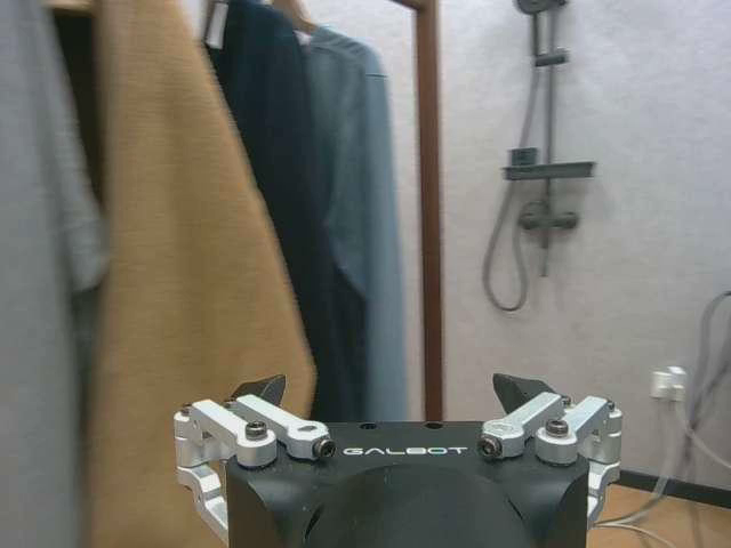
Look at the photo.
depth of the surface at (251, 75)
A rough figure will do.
43 cm or so.
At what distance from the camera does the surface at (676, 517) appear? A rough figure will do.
Depth: 142 cm.
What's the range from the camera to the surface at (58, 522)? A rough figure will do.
Roughly 28 cm from the viewpoint.
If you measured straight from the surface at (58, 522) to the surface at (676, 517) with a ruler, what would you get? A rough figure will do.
I get 174 cm.
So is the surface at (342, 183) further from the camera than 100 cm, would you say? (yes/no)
No.
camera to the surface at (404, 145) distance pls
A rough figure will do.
168 cm or so.
